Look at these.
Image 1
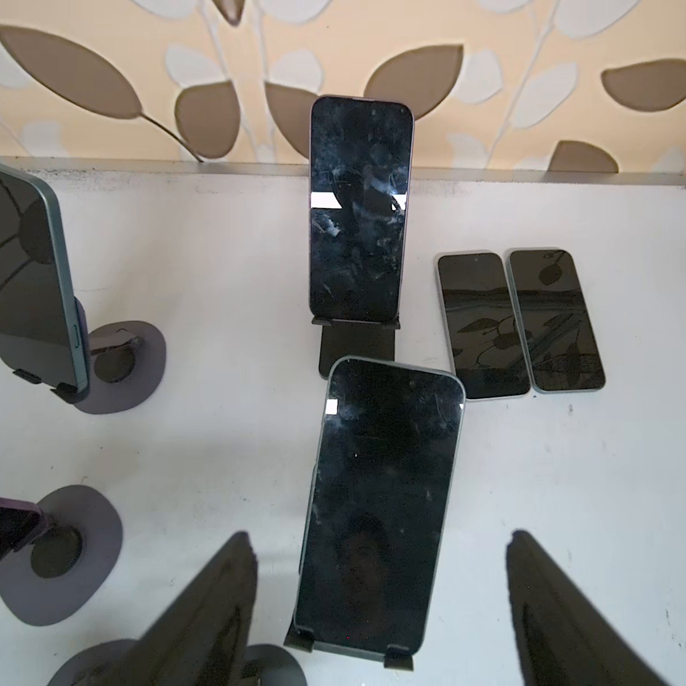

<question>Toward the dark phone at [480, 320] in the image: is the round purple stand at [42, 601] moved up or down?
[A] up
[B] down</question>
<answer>[A] up</answer>
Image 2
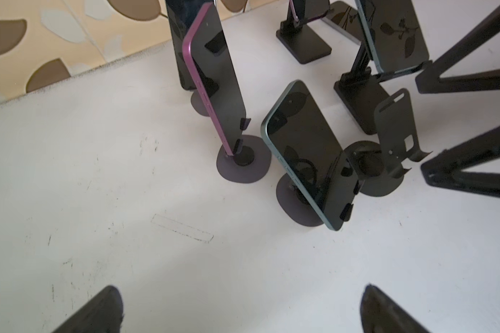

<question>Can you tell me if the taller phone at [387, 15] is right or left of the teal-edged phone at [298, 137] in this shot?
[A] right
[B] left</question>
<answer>[A] right</answer>
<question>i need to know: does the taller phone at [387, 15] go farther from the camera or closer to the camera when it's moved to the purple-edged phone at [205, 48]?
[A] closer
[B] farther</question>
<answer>[A] closer</answer>
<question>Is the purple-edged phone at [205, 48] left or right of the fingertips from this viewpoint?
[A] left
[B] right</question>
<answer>[A] left</answer>
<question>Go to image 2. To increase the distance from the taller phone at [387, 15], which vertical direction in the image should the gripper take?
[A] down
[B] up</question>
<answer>[A] down</answer>
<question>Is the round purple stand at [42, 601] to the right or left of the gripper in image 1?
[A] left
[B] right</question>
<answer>[A] left</answer>
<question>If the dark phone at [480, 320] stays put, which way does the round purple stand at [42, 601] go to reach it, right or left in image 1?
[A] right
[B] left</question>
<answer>[A] right</answer>
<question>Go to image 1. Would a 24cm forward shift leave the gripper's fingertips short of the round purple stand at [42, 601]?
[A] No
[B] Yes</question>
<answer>[A] No</answer>
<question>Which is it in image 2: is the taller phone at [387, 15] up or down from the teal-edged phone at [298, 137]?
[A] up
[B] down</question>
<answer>[A] up</answer>
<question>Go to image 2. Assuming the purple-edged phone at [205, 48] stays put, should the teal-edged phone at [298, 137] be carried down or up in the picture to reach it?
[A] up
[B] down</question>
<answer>[A] up</answer>
